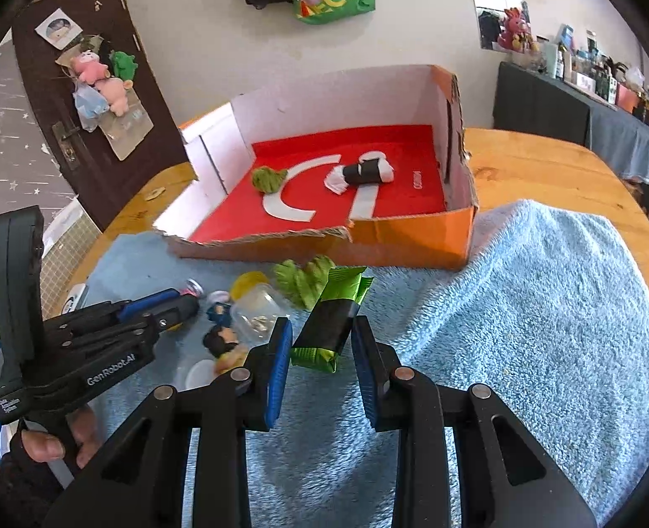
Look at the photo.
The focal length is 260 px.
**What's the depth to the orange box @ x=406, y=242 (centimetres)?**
14.5

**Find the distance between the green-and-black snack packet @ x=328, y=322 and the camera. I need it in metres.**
0.120

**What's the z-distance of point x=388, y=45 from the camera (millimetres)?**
809

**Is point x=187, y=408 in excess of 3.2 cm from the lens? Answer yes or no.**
yes

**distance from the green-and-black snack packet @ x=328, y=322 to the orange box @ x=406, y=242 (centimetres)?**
6.5

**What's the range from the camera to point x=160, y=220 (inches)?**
8.8

